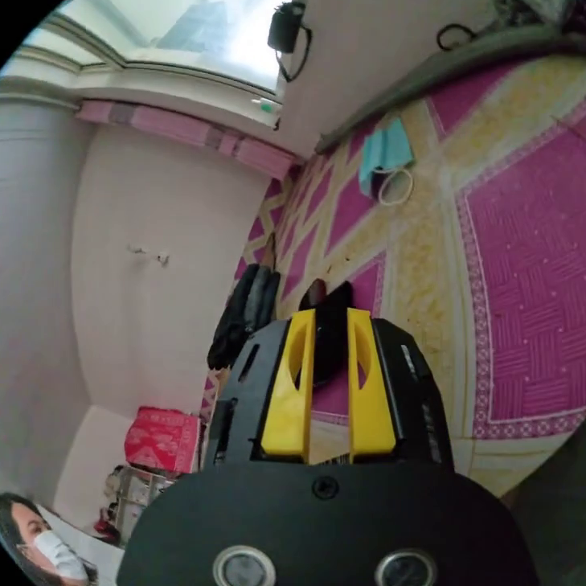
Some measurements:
<question>For point column 193, row 451 and point column 166, row 190, whose distance to the camera is larger?
A. point column 193, row 451 B. point column 166, row 190</question>
<answer>A</answer>
<question>distance camera point column 145, row 430
A. 3.04 m B. 1.45 m</question>
<answer>A</answer>
<question>Any idea how far point column 169, row 312 is from point column 166, row 190?
A. 0.32 m B. 1.43 m C. 0.15 m D. 0.68 m</question>
<answer>B</answer>
<question>Let me know the depth of point column 169, row 312.
A. 1.02 m B. 1.65 m C. 2.67 m</question>
<answer>C</answer>
